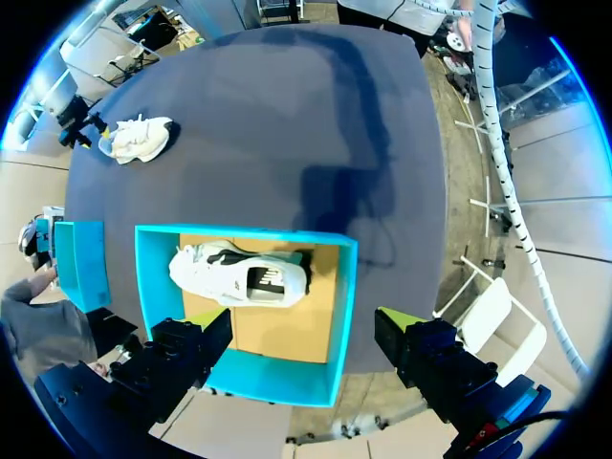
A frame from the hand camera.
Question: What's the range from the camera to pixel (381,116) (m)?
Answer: 0.368 m.

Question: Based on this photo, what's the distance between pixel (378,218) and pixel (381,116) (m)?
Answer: 0.230 m.

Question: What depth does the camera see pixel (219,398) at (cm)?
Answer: 112.4 cm.

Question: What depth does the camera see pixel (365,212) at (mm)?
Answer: 380 mm.

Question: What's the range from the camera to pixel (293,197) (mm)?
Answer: 389 mm.

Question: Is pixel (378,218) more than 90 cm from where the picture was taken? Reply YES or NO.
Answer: NO.

